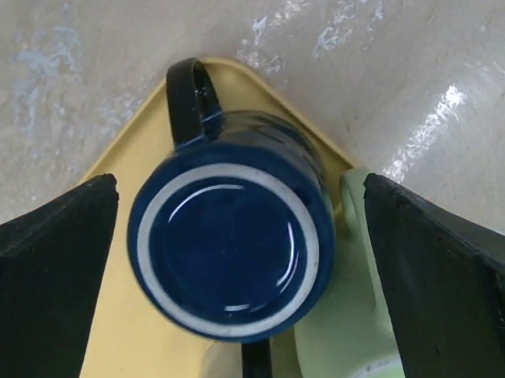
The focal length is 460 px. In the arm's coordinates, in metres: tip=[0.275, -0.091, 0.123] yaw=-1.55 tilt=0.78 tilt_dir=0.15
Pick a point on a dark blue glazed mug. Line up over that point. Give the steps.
Dark blue glazed mug: pixel (229, 226)
Spot straight below the gripper: (244, 197)
Error right in the picture ~ -0.006 m
Error up in the picture ~ -0.012 m
Picture right, in the arm's axes = (cos(yaw), sin(yaw)) = (cos(-1.55), sin(-1.55)) = (0.021, -1.000)
Picture up, in the arm's axes = (-sin(yaw), cos(yaw)) = (1.000, 0.021)
Move = error right * picture right + error up * picture up = -0.006 * (0.021, -1.000) + (-0.012) * (1.000, 0.021) = (-0.012, 0.006) m
New position = tip + move = (0.275, -0.091) + (-0.012, 0.006) = (0.263, -0.085) m
Distance to move = sqrt((-0.012)**2 + 0.006**2) = 0.013 m
Lined up already (within 0.02 m)? 0.013 < 0.02, so yes
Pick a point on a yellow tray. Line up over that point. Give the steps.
Yellow tray: pixel (138, 348)
Spot straight below the gripper: (244, 197)
Error right in the picture ~ -0.075 m
Error up in the picture ~ -0.112 m
Picture right, in the arm's axes = (cos(yaw), sin(yaw)) = (cos(-1.55), sin(-1.55)) = (0.021, -1.000)
Picture up, in the arm's axes = (-sin(yaw), cos(yaw)) = (1.000, 0.021)
Move = error right * picture right + error up * picture up = -0.075 * (0.021, -1.000) + (-0.112) * (1.000, 0.021) = (-0.114, 0.073) m
New position = tip + move = (0.275, -0.091) + (-0.114, 0.073) = (0.161, -0.018) m
Distance to move = sqrt((-0.114)**2 + 0.073**2) = 0.135 m
Lined up already (within 0.02 m)? 0.135 >= 0.02, so no
